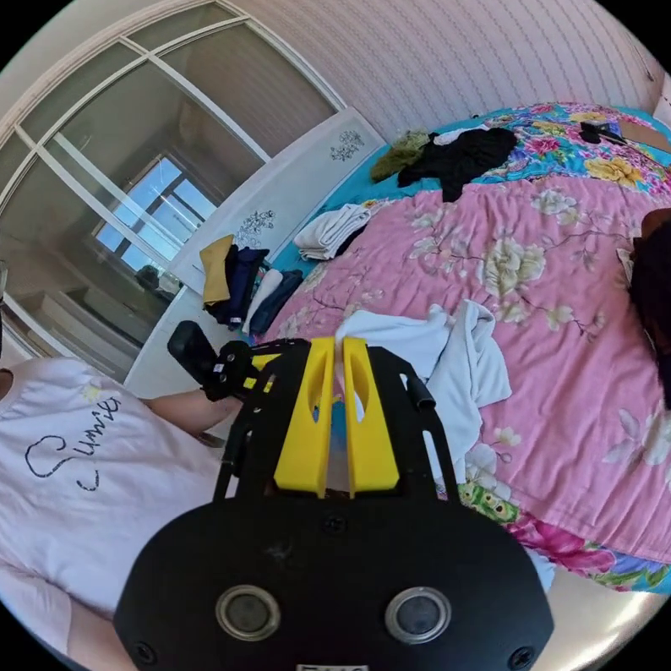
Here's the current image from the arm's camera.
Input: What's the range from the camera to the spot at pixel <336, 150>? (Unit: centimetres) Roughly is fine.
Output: 167 centimetres.
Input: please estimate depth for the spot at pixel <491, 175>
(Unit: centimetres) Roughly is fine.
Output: 72 centimetres.
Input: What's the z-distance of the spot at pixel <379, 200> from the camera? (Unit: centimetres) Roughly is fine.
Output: 118 centimetres.
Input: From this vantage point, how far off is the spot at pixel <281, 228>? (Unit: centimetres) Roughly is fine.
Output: 159 centimetres.
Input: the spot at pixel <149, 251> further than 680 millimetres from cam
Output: Yep.
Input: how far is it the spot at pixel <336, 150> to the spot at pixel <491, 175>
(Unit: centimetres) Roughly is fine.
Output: 145 centimetres.
